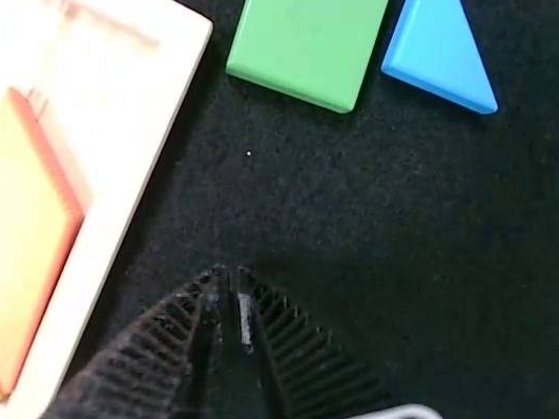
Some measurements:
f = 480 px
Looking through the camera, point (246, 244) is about 5.3 in away.
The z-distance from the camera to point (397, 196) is 5.6 in.
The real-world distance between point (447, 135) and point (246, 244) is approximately 2.7 in.
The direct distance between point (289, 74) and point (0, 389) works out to 4.3 in.
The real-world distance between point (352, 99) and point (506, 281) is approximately 3.0 in.
